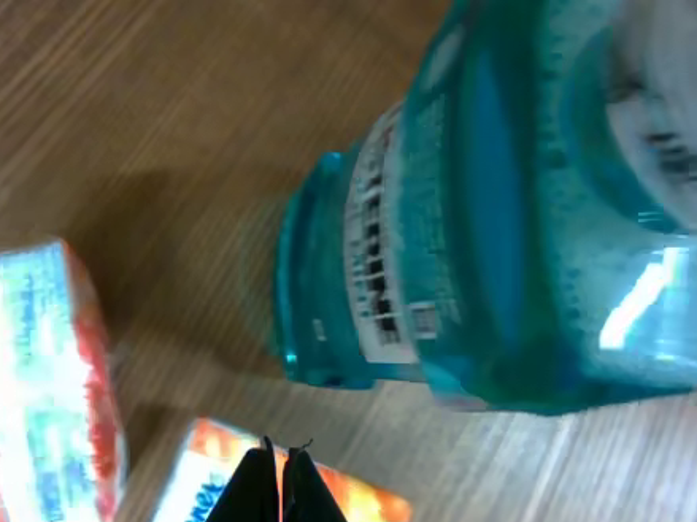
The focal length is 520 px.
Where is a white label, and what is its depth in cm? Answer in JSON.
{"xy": [372, 200], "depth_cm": 10.6}
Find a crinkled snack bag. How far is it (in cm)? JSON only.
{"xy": [40, 435], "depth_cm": 11.9}
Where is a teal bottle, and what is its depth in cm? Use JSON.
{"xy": [516, 238], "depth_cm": 7.1}
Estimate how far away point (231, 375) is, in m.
0.18
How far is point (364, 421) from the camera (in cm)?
19.1
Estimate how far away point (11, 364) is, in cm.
11.9
